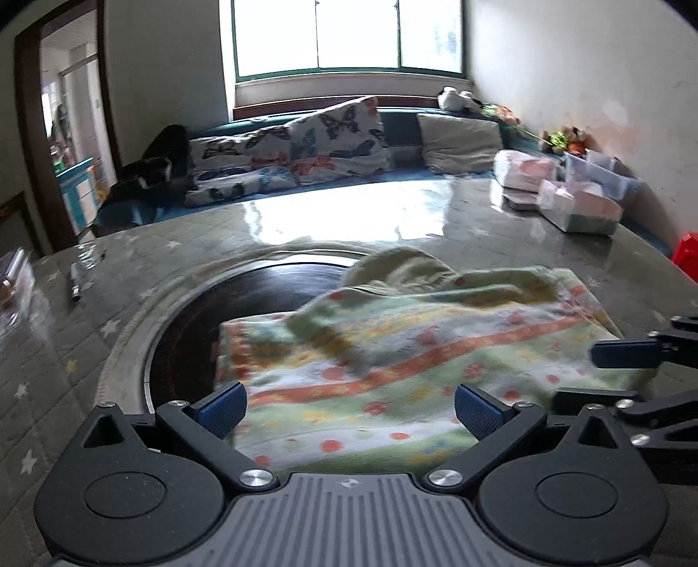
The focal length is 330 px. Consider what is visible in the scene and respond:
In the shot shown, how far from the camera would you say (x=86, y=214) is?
244.1 centimetres

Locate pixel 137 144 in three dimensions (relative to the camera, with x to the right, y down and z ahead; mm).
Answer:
(-1365, -1037, 1548)

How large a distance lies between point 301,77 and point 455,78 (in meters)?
1.415

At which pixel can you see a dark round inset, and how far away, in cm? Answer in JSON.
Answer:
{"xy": [244, 305], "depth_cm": 28.9}

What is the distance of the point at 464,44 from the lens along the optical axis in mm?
2177

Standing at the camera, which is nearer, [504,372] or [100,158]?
[504,372]

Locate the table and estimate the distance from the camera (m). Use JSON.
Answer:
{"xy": [393, 209], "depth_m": 0.450}

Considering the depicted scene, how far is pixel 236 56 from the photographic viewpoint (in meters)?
1.933

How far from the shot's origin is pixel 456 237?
1.225ft

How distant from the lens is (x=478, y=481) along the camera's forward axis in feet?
0.199

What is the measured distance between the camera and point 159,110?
1.471m

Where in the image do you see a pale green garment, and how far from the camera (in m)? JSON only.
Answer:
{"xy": [393, 349], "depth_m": 0.208}

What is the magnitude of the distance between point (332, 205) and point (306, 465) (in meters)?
0.395

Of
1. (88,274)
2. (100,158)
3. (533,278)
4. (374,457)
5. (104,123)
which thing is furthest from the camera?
(100,158)

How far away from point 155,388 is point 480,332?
9.66 inches

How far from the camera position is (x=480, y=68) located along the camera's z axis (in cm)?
214.5

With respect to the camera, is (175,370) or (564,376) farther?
(175,370)

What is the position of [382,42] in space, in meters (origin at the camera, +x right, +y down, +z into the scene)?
(0.272, -2.283, 2.110)

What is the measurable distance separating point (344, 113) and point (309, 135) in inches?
9.68

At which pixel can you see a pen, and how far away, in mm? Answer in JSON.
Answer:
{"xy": [75, 283], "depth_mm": 325}

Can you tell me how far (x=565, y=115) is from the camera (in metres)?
1.527
